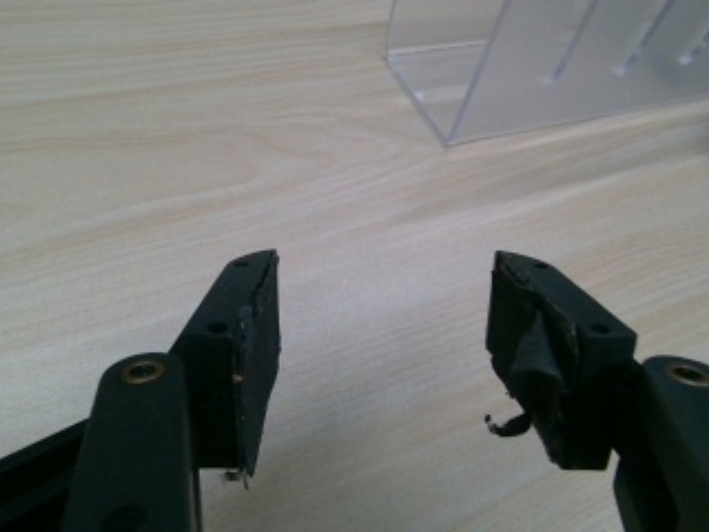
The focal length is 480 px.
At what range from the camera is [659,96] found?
0.761 ft

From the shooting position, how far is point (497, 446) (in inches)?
5.31

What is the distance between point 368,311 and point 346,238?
0.03 metres

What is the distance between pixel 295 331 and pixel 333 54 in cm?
14.6

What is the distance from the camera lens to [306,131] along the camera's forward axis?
195mm

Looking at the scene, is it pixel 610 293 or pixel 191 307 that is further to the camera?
pixel 610 293

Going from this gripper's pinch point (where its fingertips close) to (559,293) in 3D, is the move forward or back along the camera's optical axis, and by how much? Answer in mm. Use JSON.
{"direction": "back", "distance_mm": 28}

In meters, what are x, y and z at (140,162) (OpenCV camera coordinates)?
(-0.078, -0.037, 0.173)

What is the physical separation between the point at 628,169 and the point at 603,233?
4.5 cm

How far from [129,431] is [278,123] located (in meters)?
0.16

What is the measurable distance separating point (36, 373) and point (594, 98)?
232 mm

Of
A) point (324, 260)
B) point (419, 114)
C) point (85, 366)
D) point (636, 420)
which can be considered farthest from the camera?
point (419, 114)

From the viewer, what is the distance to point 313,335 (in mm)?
145

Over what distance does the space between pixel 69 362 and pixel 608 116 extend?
24.4 cm

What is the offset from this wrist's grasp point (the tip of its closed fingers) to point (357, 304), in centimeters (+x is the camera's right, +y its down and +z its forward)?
(-0.7, 0.5, 4.0)

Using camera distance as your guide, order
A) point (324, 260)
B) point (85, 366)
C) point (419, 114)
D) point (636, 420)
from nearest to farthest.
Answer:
point (636, 420) → point (85, 366) → point (324, 260) → point (419, 114)

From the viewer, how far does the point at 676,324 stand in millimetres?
169

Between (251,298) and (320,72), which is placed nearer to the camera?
(251,298)

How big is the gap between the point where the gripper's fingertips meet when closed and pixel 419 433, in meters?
0.04

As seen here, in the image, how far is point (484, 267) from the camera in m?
0.17

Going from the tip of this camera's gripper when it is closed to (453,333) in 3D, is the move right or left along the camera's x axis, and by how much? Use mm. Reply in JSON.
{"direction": "right", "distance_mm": 24}

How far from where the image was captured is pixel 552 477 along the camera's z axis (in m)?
0.13

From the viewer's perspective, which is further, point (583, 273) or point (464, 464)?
point (583, 273)

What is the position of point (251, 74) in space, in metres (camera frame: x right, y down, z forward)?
(-0.046, -0.084, 0.211)

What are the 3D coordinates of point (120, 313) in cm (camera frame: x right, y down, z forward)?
(-6.9, 1.4, 14.0)

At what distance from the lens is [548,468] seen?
13.4 centimetres

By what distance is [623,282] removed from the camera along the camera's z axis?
0.18 metres
